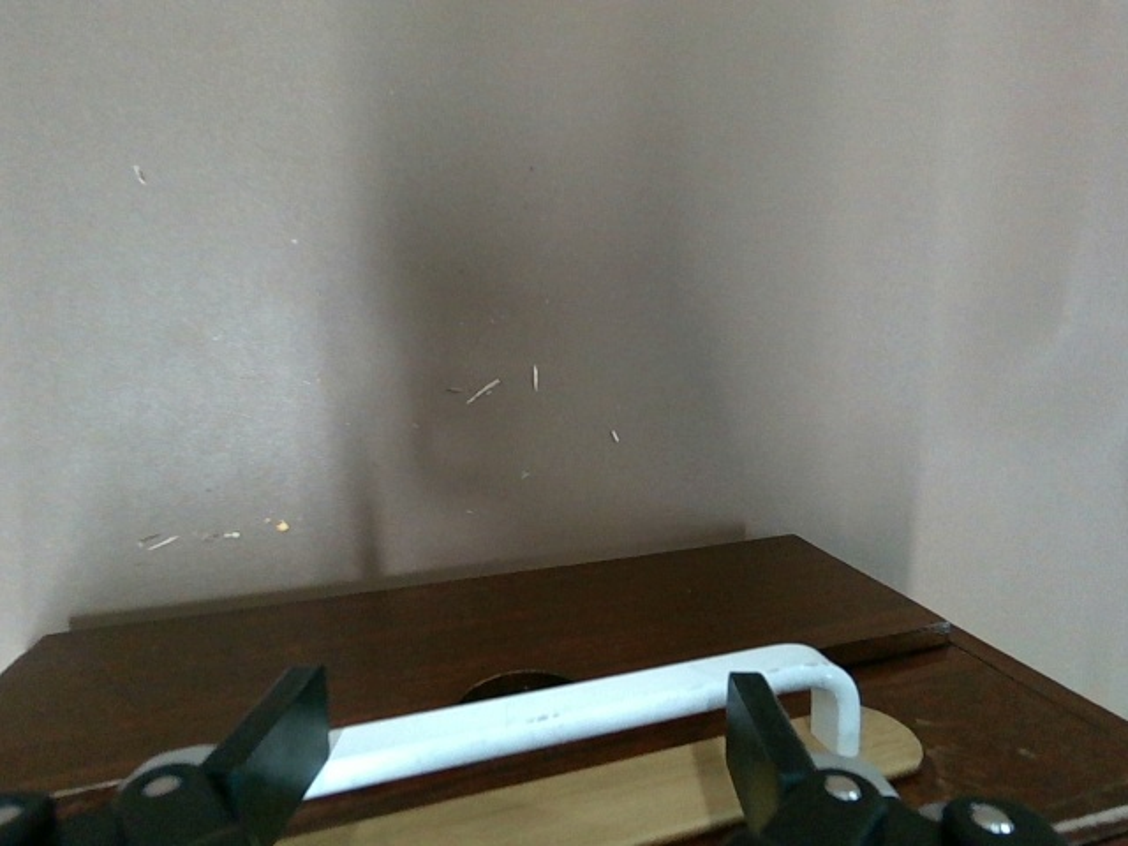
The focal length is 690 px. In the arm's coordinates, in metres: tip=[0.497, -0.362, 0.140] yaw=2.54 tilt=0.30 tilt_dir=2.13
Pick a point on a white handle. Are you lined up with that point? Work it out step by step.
White handle: pixel (584, 716)
Spot straight below the gripper: (526, 688)
Error right in the image ≈ 0.013 m
Error up in the image ≈ -0.007 m
Image right, in the arm's axes = (cos(yaw), sin(yaw)) = (cos(2.54), sin(2.54)) = (-0.824, 0.566)
Image up, in the arm's axes = (-sin(yaw), cos(yaw)) = (-0.566, -0.824)
Move = error right × image right + error up × image up = 0.013 × (-0.824, 0.566) + (-0.007) × (-0.566, -0.824) = (-0.007, 0.013) m
Goal = tip + move = (0.497, -0.362) + (-0.007, 0.013) = (0.490, -0.349) m
Distance to move = √((-0.007)² + 0.013²) = 0.015 m
Lined up (within 0.02 m)? 0.015 < 0.02, so yes
